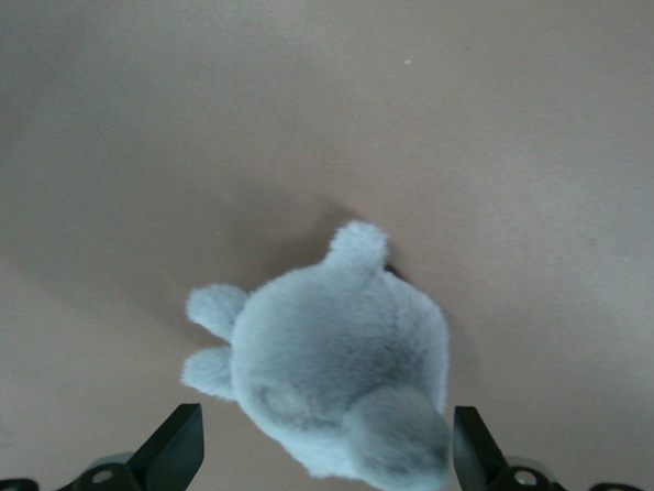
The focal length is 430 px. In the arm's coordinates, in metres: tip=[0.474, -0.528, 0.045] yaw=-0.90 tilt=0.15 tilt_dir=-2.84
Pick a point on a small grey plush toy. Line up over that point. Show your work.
Small grey plush toy: at (335, 357)
Going straight down, the gripper lands at: (328, 430)
Error right in the image ≈ 0.004 m
Error up in the image ≈ 0.033 m
Image right, in the arm's axes = (cos(yaw), sin(yaw)) = (cos(-0.90), sin(-0.90)) = (0.622, -0.783)
Image up, in the arm's axes = (-sin(yaw), cos(yaw)) = (0.783, 0.622)
Move = error right * image right + error up * image up = 0.004 * (0.622, -0.783) + 0.033 * (0.783, 0.622) = (0.028, 0.017) m
Target = tip + move = (0.474, -0.528) + (0.028, 0.017) = (0.502, -0.511) m
Distance to move = sqrt(0.028^2 + 0.017^2) = 0.033 m
Lined up already (within 0.02 m)? 0.033 >= 0.02, so no
